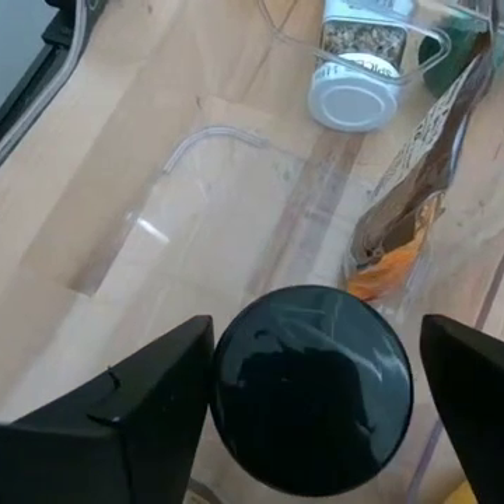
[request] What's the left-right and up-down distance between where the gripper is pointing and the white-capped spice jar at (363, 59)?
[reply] 1.3 in right and 2.7 in up
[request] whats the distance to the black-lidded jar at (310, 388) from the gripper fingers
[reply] about 0.9 in
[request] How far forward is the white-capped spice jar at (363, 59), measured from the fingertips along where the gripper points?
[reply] about 5.4 in
